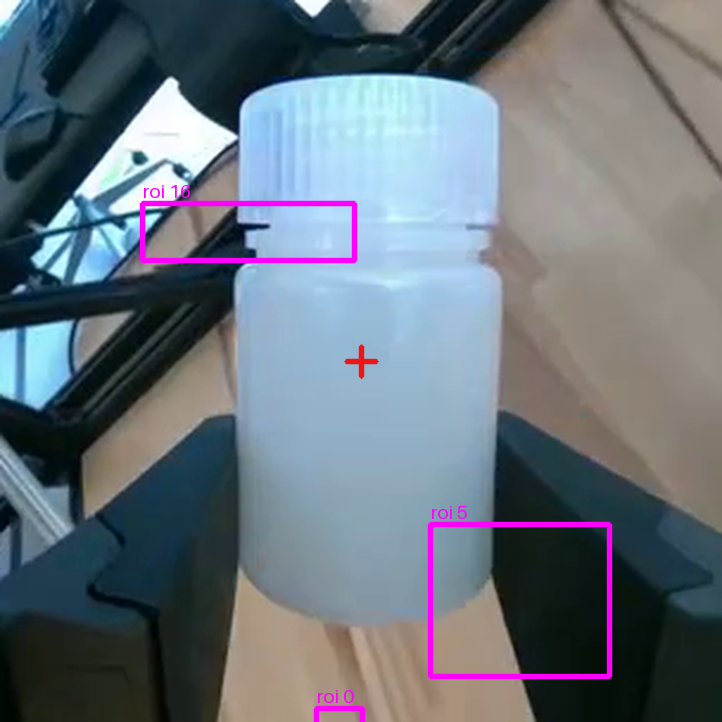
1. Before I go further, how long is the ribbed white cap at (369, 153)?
About 3 centimeters, I think.
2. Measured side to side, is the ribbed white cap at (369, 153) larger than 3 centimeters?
nope
